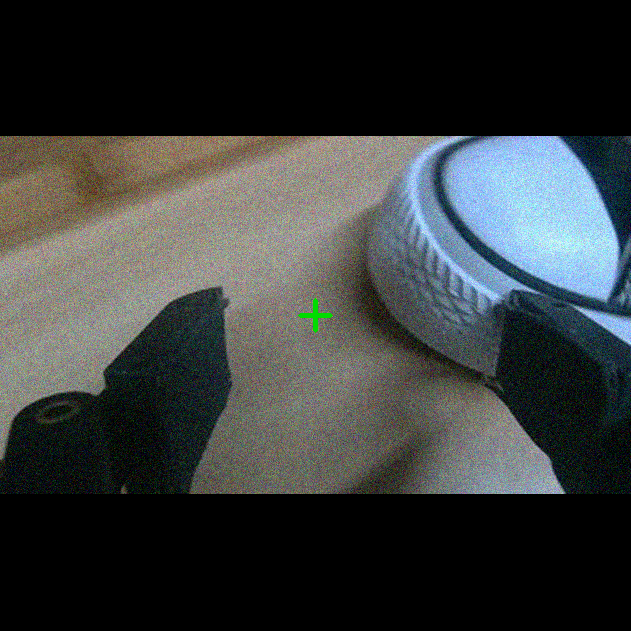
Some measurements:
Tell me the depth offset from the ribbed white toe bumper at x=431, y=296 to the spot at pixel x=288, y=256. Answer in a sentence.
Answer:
The spot at pixel x=288, y=256 is farther by 0.049 meters.
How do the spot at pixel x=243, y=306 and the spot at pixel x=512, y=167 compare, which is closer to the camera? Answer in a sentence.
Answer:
The spot at pixel x=512, y=167 is closest.
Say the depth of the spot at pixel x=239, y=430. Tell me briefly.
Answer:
About 0.118 meters from the camera.
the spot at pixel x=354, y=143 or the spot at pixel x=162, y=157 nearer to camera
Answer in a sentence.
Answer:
The spot at pixel x=162, y=157 is nearer.
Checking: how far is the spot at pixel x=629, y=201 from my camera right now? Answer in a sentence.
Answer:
I'd say 0.119 meters.
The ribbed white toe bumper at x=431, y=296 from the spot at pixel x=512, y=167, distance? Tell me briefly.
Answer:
Somewhere around 0.043 meters.
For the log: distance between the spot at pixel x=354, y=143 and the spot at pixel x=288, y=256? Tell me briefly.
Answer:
0.064 meters
